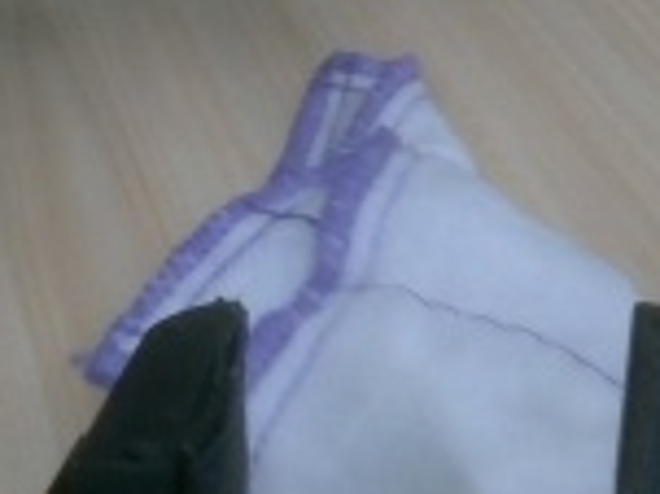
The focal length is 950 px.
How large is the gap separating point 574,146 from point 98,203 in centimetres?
11.5

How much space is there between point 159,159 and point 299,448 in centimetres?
10.7

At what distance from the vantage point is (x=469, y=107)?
0.787 feet

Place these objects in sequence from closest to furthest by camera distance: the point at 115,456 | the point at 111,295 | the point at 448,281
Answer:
the point at 115,456
the point at 448,281
the point at 111,295

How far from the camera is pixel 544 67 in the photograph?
0.816ft

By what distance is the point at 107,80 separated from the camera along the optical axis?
0.799 feet

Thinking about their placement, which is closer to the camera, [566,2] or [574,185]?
[574,185]

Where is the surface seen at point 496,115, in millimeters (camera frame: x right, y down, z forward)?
(41, -32, 239)

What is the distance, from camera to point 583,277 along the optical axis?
0.162 meters

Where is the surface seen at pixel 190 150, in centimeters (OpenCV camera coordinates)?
(-3.3, -2.3, 23.0)

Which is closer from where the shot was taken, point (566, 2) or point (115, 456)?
point (115, 456)

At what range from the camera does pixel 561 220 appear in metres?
0.220

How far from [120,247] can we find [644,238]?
0.391 feet

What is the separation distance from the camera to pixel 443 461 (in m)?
0.138

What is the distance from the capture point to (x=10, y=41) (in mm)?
251

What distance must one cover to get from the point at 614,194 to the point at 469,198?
0.067m

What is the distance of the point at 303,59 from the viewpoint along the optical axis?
0.249m

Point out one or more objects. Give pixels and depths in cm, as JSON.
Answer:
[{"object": "white mound", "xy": [430, 421], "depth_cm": 13.9}]
